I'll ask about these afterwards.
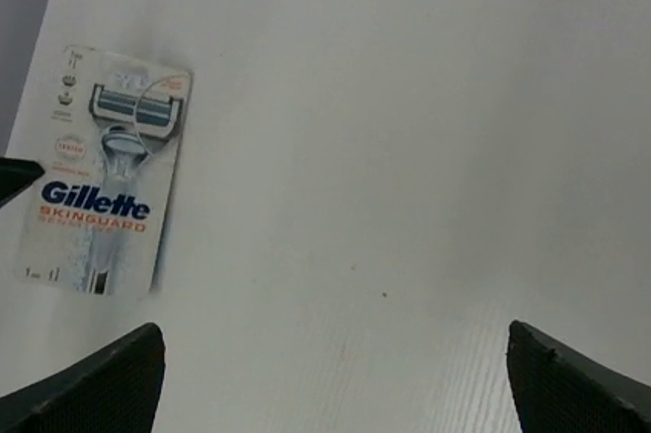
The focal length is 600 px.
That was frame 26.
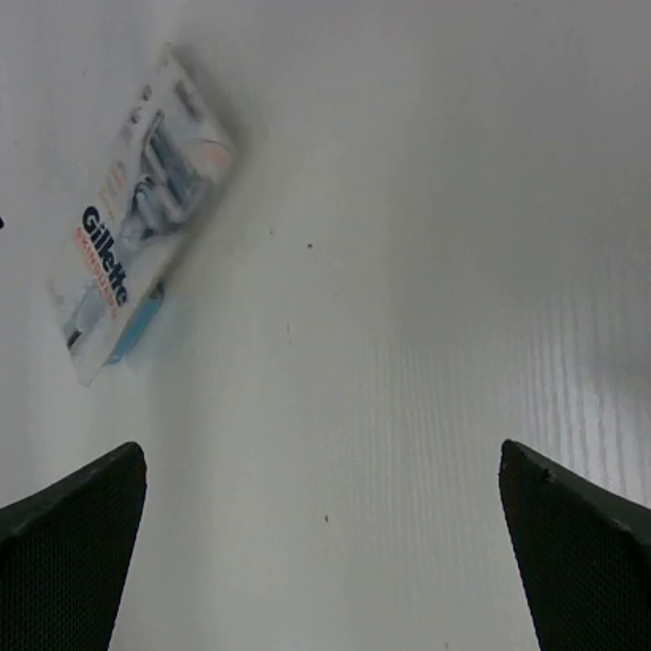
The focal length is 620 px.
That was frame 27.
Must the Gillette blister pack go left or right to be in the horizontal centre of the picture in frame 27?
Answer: right
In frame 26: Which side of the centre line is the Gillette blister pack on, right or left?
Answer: left
